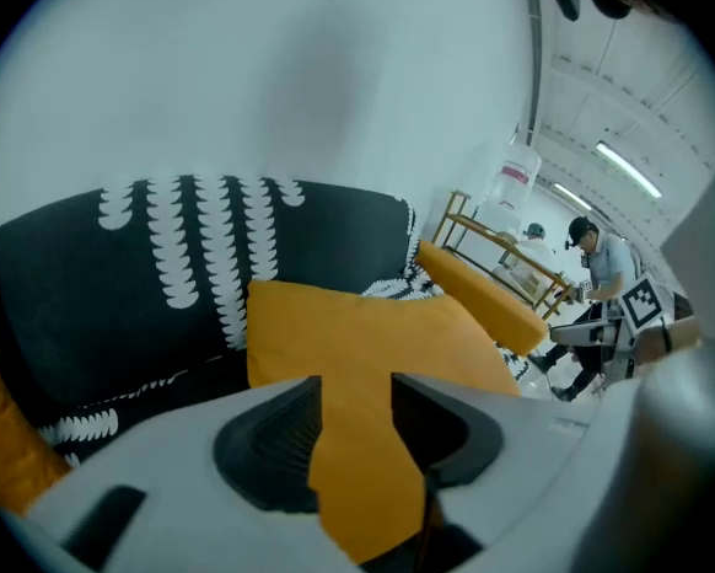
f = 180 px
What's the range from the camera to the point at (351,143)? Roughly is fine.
14 inches

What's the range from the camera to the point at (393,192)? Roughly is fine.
23 inches

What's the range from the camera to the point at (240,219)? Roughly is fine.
9 inches

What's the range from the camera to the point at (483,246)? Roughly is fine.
50 inches

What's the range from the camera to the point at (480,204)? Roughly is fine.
44 inches

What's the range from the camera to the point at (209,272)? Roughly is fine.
9 inches

